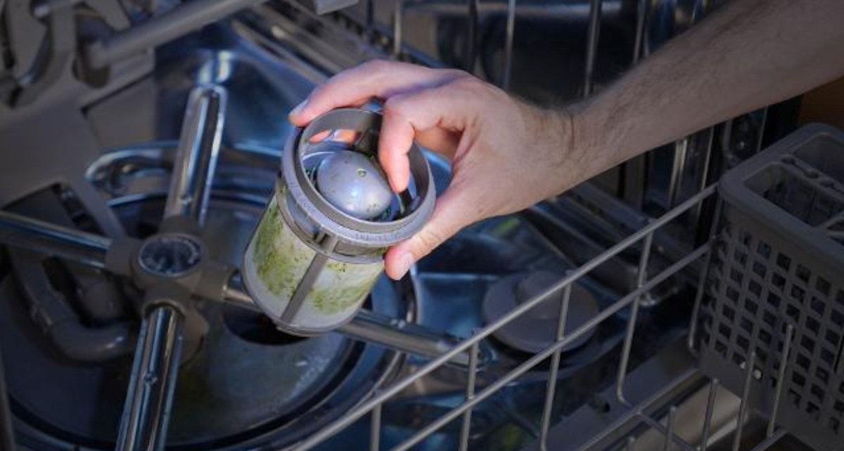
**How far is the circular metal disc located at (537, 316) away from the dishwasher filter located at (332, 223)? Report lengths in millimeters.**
355 mm

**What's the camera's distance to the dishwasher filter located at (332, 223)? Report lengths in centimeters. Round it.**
95 cm

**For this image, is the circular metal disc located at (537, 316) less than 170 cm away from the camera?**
yes

